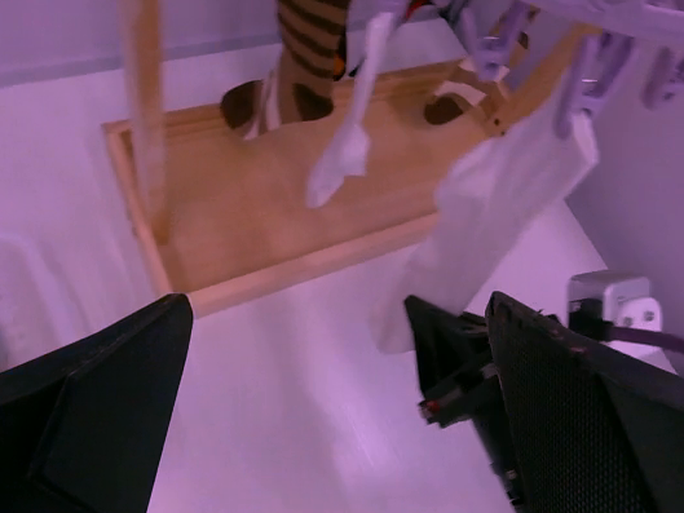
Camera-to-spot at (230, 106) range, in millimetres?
Close to 596 mm.
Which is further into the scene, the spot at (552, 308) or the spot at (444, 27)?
It would be the spot at (444, 27).
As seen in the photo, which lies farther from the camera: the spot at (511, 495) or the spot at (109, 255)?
That's the spot at (109, 255).
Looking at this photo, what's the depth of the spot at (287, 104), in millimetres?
The camera is 543 mm from the spot at (287, 104).
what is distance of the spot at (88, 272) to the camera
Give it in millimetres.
538 mm.
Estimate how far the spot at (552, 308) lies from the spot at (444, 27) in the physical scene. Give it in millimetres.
Looks like 511 mm.
